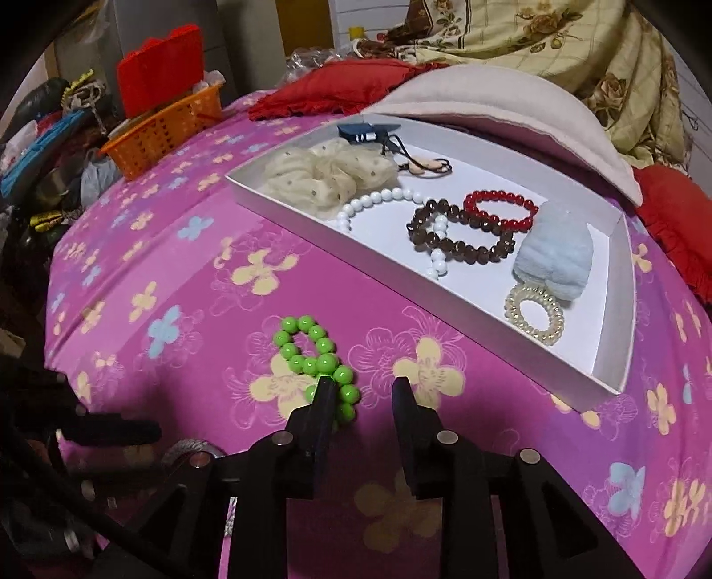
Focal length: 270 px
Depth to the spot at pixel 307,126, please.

approx. 370 mm

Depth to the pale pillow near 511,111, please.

approx. 239 mm

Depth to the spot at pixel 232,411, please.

approx. 129 mm

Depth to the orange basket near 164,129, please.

approx. 364 mm

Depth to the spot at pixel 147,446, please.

approx. 116 mm

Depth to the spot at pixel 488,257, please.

approx. 164 mm

